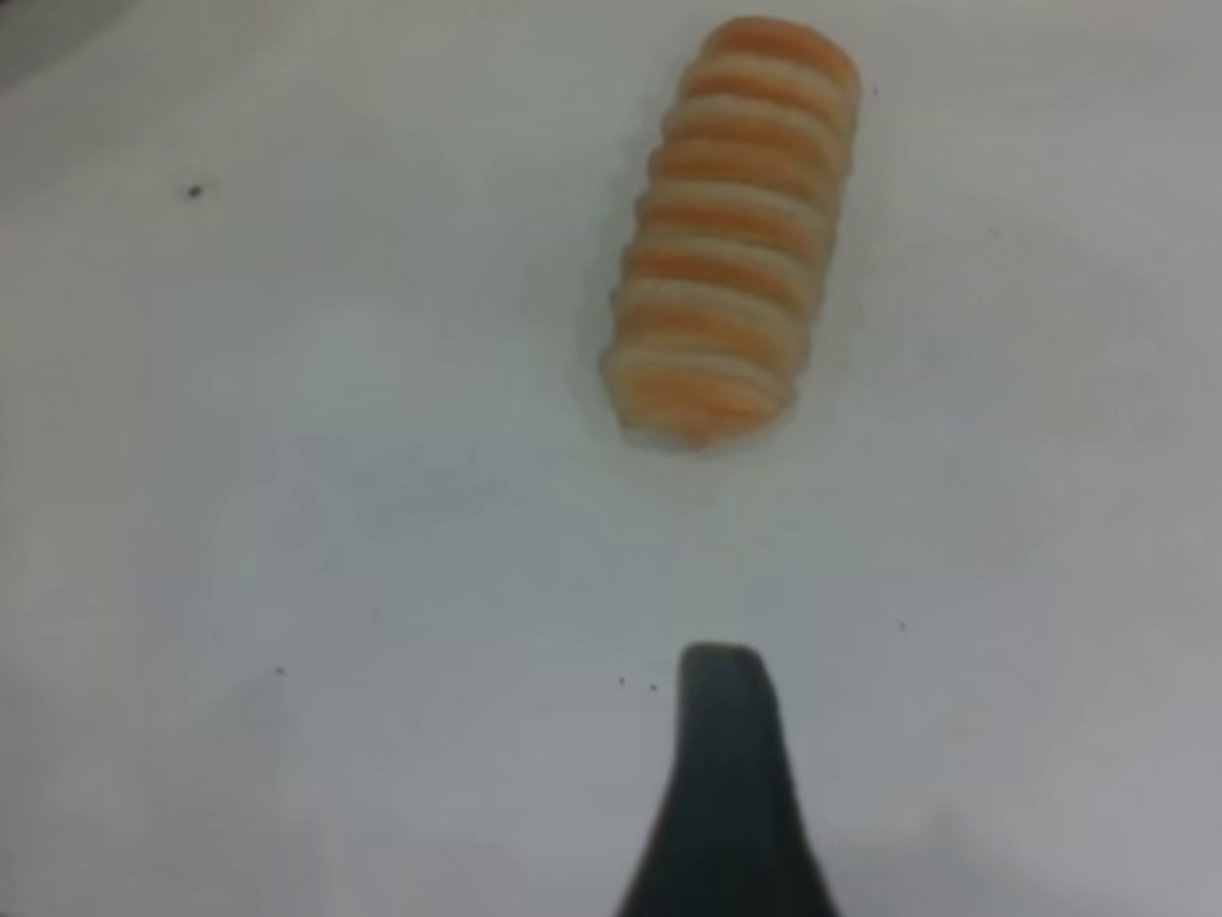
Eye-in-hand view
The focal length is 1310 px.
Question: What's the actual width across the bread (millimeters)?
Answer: 63

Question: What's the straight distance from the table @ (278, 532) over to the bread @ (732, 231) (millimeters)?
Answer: 175

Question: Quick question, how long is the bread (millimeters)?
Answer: 144

